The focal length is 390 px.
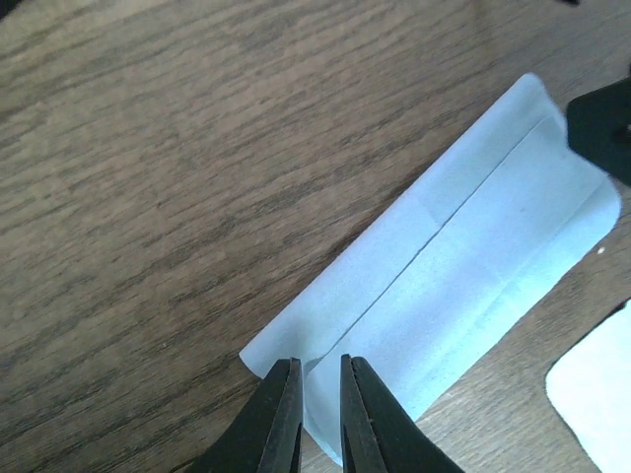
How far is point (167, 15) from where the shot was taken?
13.1cm

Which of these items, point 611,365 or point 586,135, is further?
point 611,365

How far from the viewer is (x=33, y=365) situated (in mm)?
118

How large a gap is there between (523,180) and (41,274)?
0.529 ft

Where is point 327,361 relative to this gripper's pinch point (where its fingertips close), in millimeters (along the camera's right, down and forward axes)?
(2, 4, 28)

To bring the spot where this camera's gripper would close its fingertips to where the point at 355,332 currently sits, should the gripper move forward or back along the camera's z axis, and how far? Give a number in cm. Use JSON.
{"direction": "forward", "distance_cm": 2.9}

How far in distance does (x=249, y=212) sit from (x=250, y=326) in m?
0.037

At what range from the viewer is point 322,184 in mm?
130

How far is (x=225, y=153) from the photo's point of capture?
0.128m

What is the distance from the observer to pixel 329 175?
0.130m

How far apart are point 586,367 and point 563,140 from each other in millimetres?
79

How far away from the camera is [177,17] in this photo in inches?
5.16

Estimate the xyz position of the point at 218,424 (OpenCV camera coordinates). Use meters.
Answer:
(-0.032, 0.058, 0.120)

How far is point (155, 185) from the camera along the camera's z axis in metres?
0.125

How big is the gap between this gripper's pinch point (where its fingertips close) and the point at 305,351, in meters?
0.028

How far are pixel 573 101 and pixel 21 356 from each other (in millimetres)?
179

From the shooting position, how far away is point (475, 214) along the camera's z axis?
0.130 meters

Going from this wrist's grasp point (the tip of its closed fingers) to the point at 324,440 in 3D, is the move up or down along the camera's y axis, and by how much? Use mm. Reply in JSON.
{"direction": "down", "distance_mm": 28}

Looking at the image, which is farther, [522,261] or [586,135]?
[522,261]

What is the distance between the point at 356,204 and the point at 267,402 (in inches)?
3.02

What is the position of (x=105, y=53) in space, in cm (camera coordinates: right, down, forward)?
(-7.2, -6.2, 12.8)

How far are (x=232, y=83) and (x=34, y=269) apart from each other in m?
0.087

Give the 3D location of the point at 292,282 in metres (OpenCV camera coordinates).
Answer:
(-0.009, 0.014, 0.126)

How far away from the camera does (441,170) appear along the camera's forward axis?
0.132 m

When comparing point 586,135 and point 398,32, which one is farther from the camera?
point 398,32
